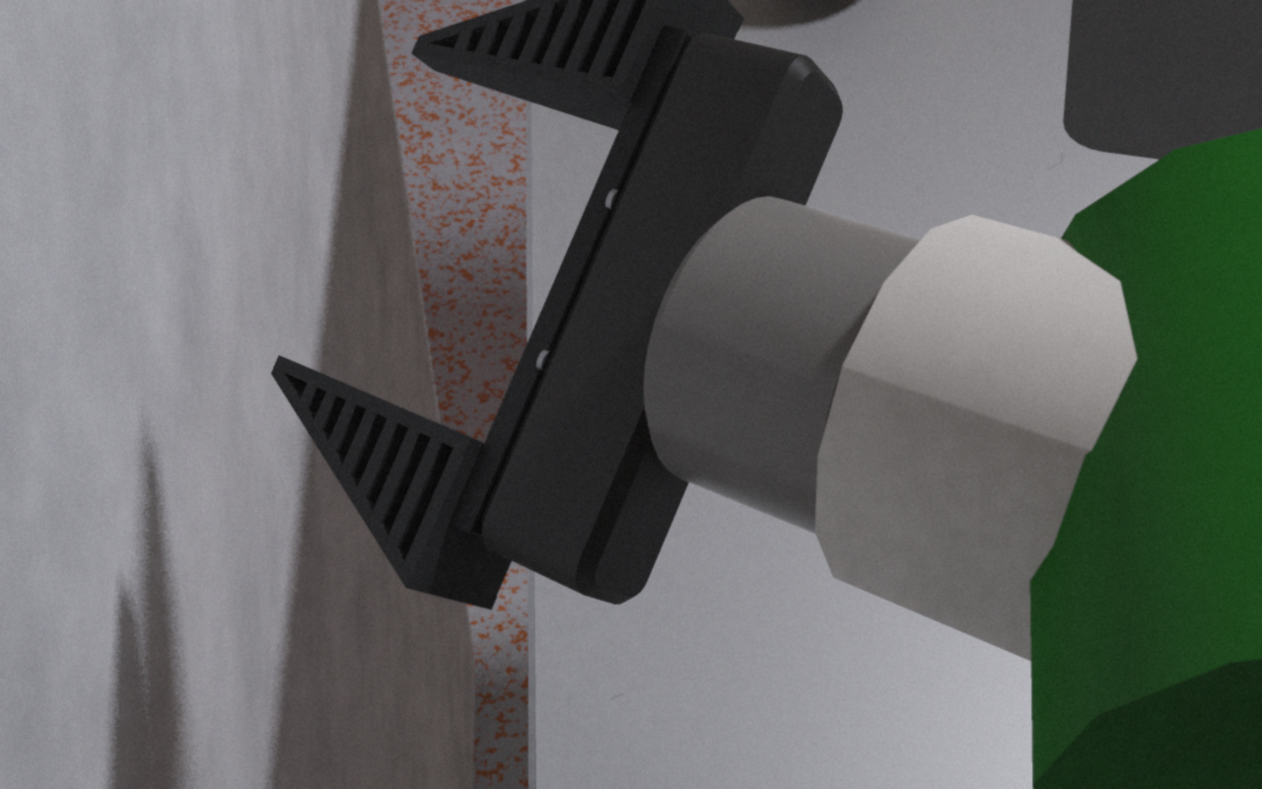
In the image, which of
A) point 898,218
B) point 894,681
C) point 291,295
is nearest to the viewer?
point 894,681

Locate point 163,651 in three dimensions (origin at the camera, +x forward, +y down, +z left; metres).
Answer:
(0.414, 0.066, 0.120)

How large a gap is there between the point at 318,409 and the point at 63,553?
6.2 centimetres

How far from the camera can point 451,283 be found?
178.6 centimetres

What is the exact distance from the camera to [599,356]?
0.303m

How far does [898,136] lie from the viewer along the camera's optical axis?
1.821ft

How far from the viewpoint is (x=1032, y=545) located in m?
0.238

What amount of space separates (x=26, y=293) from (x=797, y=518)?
0.161 m

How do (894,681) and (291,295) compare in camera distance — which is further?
(291,295)

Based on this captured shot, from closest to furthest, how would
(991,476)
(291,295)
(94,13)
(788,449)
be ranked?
(991,476) → (788,449) → (94,13) → (291,295)

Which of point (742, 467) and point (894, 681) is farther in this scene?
point (894, 681)

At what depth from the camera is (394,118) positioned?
3.218 feet

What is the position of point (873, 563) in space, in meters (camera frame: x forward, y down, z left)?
(0.262, 0.027, -0.039)

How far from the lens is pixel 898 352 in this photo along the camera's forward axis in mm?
251

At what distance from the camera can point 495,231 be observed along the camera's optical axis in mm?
1843

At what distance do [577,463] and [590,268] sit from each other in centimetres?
3.9

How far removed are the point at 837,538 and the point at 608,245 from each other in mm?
79

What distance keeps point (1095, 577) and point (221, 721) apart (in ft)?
1.060

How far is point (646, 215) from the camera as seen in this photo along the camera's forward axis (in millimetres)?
306

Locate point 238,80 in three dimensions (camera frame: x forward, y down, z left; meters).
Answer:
(0.532, -0.104, 0.130)

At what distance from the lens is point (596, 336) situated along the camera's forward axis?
304mm

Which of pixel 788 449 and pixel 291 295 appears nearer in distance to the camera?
pixel 788 449

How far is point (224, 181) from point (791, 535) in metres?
0.211
